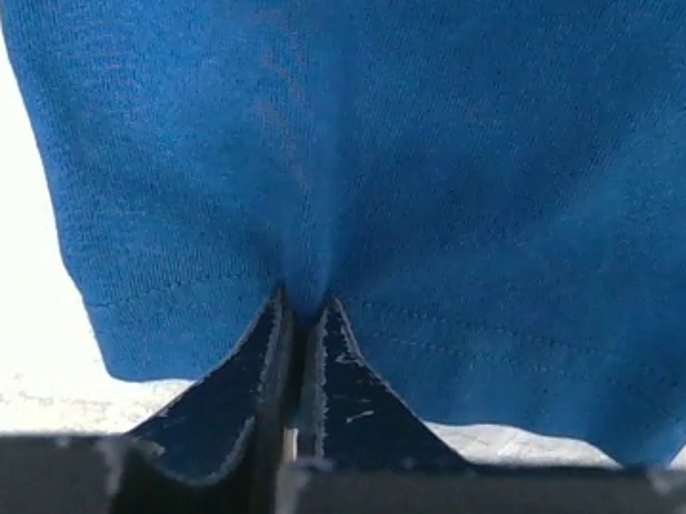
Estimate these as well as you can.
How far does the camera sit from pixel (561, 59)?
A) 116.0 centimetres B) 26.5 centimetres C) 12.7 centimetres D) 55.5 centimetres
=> C
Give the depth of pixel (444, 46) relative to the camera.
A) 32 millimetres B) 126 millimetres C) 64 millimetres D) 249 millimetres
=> B
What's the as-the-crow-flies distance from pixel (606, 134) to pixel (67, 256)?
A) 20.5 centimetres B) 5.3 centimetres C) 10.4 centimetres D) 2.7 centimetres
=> C
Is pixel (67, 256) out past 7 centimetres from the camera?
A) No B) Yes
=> B
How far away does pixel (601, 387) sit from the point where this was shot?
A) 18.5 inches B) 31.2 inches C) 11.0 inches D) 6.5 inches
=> D
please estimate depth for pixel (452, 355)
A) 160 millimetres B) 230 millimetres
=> A
